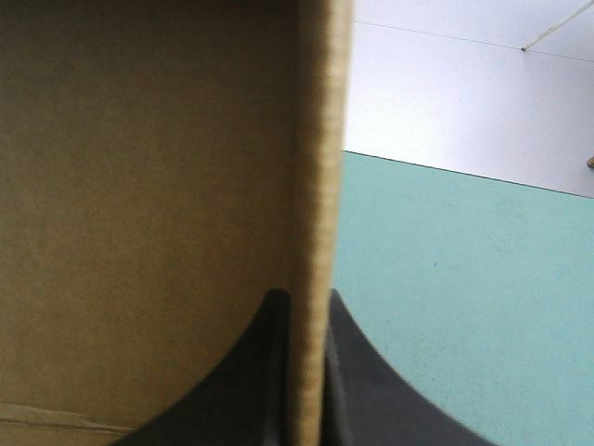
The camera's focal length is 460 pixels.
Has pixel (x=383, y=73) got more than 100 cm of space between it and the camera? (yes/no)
no

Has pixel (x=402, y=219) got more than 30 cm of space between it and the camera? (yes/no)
yes

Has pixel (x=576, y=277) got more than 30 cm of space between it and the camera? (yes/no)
yes

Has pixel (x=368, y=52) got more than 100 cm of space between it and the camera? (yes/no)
no

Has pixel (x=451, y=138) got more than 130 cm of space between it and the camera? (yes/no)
no

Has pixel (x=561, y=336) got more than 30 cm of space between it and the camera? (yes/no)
yes

